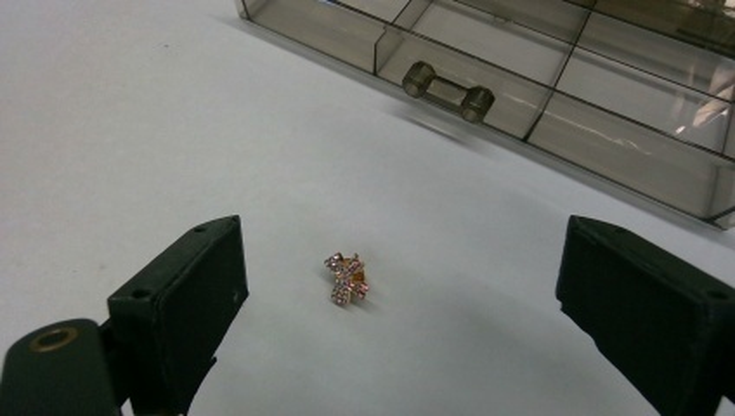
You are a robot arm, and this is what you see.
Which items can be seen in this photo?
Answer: A small sparkling ornament, a transparent compartment box, black gripper jaws and a pale surface
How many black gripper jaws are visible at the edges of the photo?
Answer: Two jaws
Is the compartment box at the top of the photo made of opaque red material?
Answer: No, the compartment box is transparent with a smoky tint.
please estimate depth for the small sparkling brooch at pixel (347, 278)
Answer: around 12.1 cm
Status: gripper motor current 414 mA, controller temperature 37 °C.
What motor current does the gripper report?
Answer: The gripper reports a motor current of 414 mA.
